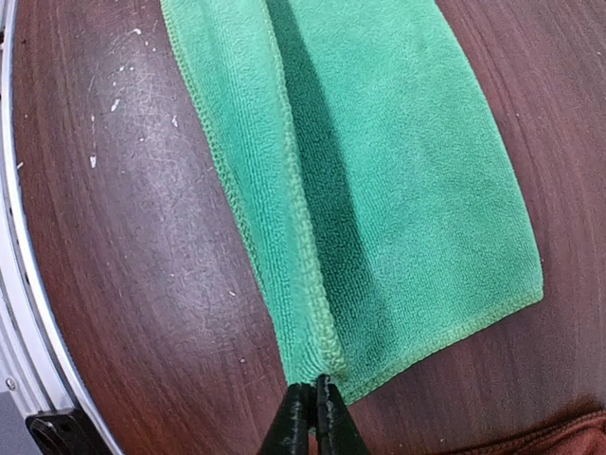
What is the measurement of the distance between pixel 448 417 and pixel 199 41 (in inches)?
9.46

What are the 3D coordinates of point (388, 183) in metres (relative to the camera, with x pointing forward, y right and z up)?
(0.141, 0.036, 0.019)

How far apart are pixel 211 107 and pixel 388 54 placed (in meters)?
0.09

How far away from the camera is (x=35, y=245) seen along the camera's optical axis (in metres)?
0.15

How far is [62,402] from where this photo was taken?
147 millimetres

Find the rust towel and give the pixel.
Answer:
[568,431]

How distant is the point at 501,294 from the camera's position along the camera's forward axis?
0.14 metres

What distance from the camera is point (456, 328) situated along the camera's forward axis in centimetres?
13.8

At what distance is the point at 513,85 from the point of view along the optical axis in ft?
0.47

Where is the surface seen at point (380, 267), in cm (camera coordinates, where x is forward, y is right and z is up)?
(14.0, 3.2, -1.9)

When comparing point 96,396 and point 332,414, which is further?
point 96,396

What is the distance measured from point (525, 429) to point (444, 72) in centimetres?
22.0

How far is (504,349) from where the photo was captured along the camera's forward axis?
0.470 ft

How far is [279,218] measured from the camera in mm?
128

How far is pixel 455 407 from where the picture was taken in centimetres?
14.4

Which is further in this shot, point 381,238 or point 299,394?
point 381,238

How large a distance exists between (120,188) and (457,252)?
17.0cm
